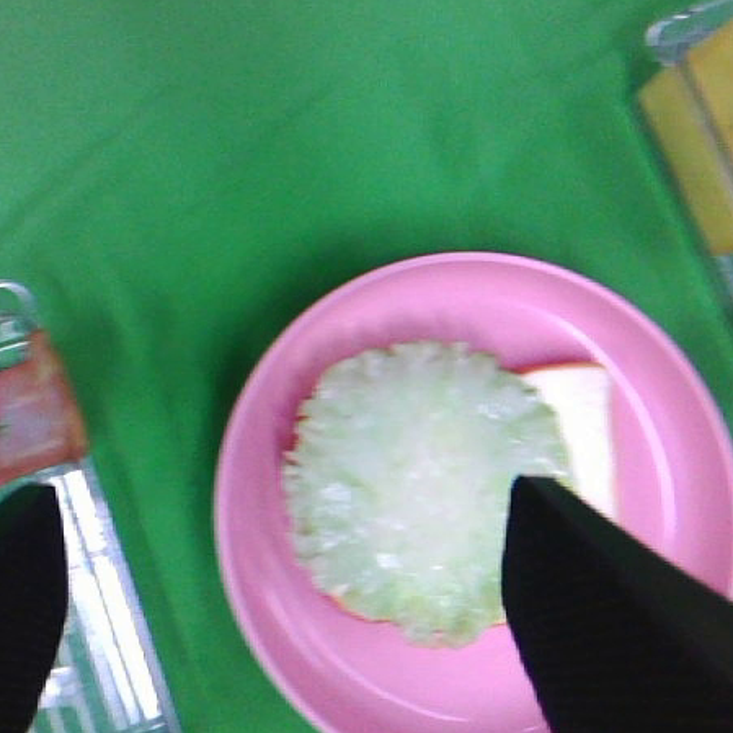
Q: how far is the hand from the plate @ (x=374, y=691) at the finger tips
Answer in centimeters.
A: 22.1cm
